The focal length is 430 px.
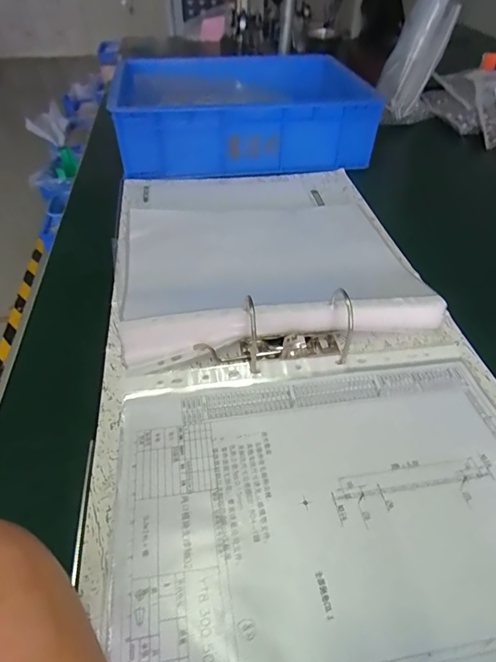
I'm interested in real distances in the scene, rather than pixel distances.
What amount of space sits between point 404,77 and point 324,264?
0.494 metres

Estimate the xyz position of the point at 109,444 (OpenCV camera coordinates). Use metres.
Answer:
(-0.107, 0.088, 0.335)

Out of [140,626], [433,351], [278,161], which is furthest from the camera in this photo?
[278,161]

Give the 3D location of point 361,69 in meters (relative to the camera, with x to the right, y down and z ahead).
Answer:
(0.360, -0.833, 1.376)

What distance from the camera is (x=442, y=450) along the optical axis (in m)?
0.327

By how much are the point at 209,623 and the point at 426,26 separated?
88.1 cm

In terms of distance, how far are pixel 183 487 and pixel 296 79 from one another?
0.763 meters

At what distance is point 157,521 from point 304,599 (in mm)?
104

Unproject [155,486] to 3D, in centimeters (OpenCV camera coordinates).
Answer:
(-6.5, 11.0, 30.5)

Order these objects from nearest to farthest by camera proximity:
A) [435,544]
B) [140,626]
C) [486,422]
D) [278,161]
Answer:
1. [140,626]
2. [435,544]
3. [486,422]
4. [278,161]

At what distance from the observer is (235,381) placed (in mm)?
374

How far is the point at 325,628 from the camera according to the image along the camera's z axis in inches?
9.63

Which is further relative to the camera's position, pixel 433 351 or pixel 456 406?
pixel 433 351

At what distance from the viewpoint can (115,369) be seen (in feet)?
1.281

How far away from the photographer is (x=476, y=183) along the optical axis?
81.0 centimetres

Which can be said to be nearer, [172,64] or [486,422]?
[486,422]

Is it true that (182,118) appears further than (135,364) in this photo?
Yes

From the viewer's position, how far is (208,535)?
0.281 m

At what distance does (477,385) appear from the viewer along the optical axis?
376 millimetres

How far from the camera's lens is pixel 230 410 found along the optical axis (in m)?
0.354

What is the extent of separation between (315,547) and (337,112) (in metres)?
0.591

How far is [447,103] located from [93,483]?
0.912 metres

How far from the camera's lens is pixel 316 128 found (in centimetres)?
64.7
